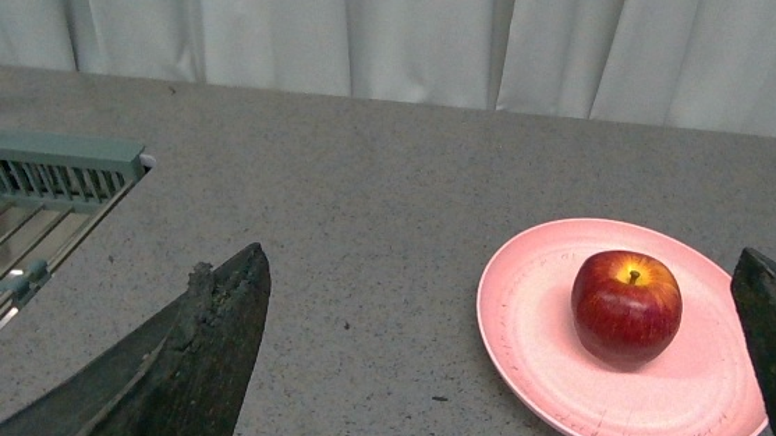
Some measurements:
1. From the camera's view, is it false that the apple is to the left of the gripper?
yes
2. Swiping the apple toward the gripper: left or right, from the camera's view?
left
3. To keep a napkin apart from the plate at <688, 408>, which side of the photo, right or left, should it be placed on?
left
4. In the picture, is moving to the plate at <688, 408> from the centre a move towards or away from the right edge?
towards
